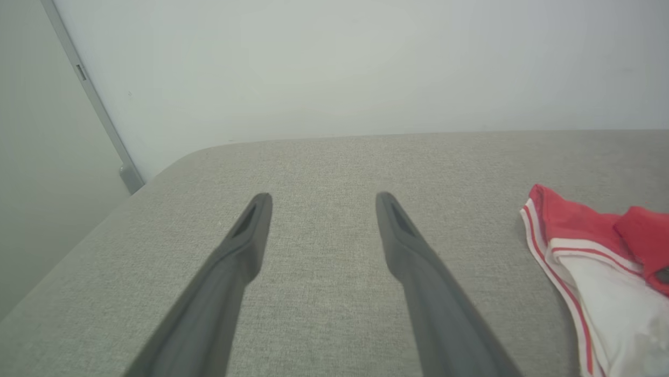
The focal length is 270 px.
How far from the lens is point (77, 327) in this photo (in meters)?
0.21

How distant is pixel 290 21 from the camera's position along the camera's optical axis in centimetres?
53.2

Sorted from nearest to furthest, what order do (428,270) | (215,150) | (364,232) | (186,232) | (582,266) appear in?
(428,270)
(582,266)
(364,232)
(186,232)
(215,150)

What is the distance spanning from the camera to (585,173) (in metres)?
0.30

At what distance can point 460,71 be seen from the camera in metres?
0.56

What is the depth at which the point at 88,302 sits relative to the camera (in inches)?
9.22

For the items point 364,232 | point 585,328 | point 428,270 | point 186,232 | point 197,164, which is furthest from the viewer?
point 197,164

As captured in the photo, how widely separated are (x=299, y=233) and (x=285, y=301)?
73 millimetres

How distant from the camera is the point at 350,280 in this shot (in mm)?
223

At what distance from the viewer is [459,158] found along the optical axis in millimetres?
364

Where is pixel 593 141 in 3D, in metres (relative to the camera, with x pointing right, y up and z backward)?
(0.388, 0.070, -0.375)

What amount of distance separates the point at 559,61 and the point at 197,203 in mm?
735

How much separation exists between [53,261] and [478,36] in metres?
1.05

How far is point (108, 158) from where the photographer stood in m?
0.71

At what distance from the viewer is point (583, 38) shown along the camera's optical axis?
0.50 metres

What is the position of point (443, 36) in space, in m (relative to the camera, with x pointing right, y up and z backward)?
(0.222, 0.310, -0.522)

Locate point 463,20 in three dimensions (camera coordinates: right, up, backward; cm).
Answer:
(25.6, 33.3, -50.3)

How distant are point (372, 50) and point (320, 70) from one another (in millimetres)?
121

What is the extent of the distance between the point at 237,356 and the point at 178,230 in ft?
0.56

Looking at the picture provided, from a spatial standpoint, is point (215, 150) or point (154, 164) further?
point (154, 164)

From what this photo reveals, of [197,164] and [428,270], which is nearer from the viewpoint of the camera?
[428,270]

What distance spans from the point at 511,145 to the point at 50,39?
94.9 cm

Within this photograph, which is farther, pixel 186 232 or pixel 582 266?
pixel 186 232
